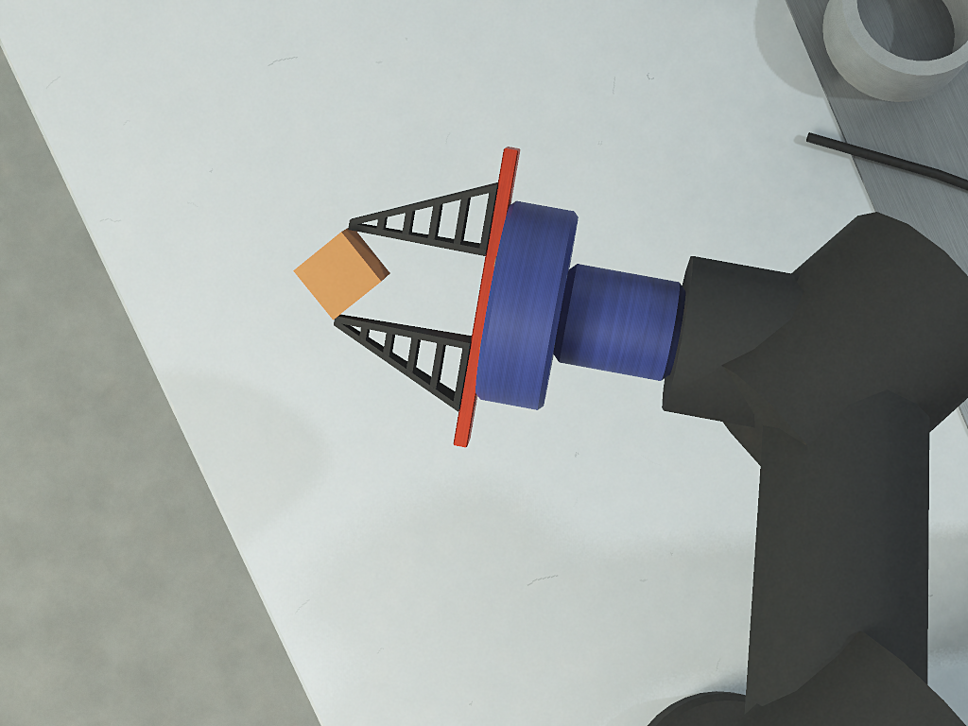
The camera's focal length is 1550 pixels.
### quick check: the spot at pixel (865,379) or the spot at pixel (844,50) closer to cam?
a. the spot at pixel (865,379)
b. the spot at pixel (844,50)
a.

### Is the block at pixel (341,272) at less than 41 in from the camera?
a. Yes
b. No
a.

### Using depth, how far is the block at pixel (341,272) from the spot at pixel (844,50)?
a. 66 in
b. 18 in
c. 43 in
d. 28 in
b.

### What's the camera depth reading for the spot at pixel (79,615)?
a. 43 in
b. 63 in
b.

### what is distance of the spot at pixel (502,212) to the camera
a. 198 in
b. 25 in
c. 99 in
d. 49 in
b.

### Compute the depth of the spot at pixel (822,25) in camera coordinates.
a. 39 in
b. 65 in
a.

### Calculate the distance from the spot at pixel (822,25) to the spot at pixel (861,51).
a. 4 in
b. 2 in
b.

### Guess how far the spot at pixel (861,51) is from the lens.
a. 121 in
b. 21 in
c. 37 in
d. 67 in
c.

